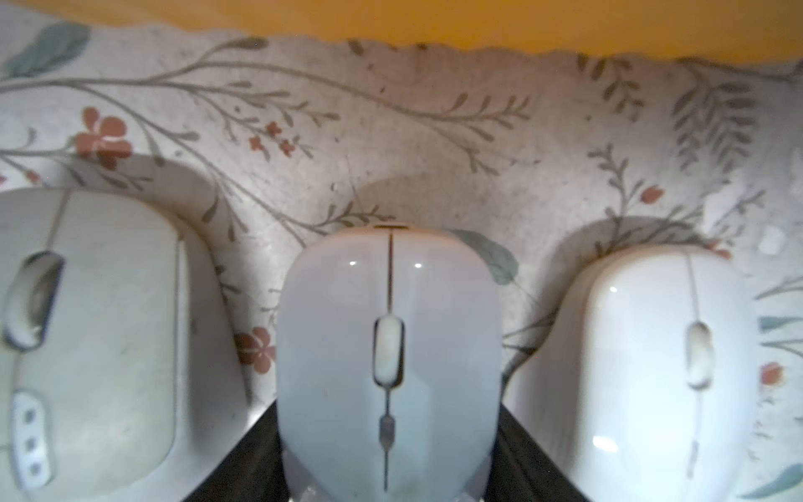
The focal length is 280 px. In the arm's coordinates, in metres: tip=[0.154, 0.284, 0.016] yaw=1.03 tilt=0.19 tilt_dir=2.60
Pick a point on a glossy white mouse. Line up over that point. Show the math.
Glossy white mouse: pixel (400, 450)
Going straight down, the gripper lands at: (390, 406)
Offset right in the image: about 0.002 m
Offset up in the image: about 0.010 m, after correcting for the viewing angle (in raw pixels, the point is below the landing spot)
Image right, in the arm's axes = (cos(yaw), sin(yaw)) = (cos(1.03), sin(1.03)) = (0.515, 0.857)
Image up, in the arm's axes = (-sin(yaw), cos(yaw)) = (-0.857, 0.515)
Move = offset right * image right + offset up * image up = 0.002 * (0.515, 0.857) + 0.010 * (-0.857, 0.515) = (-0.008, 0.007) m
New position = tip + move = (0.154, 0.284) + (-0.008, 0.007) = (0.146, 0.291) m
Length of the move = sqrt((-0.008)^2 + 0.007^2) = 0.011 m
Lined up to begin with (within 0.02 m)? 0.011 < 0.02, so yes
